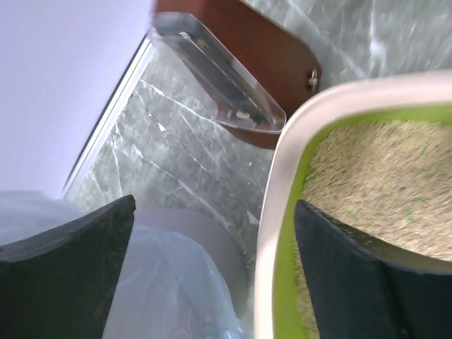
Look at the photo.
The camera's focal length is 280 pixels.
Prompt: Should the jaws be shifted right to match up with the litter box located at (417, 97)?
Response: yes

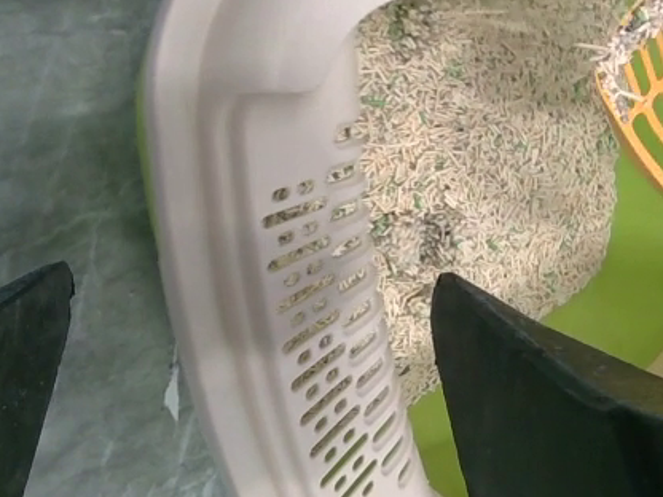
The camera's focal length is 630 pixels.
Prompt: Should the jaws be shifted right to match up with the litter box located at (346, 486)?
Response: yes

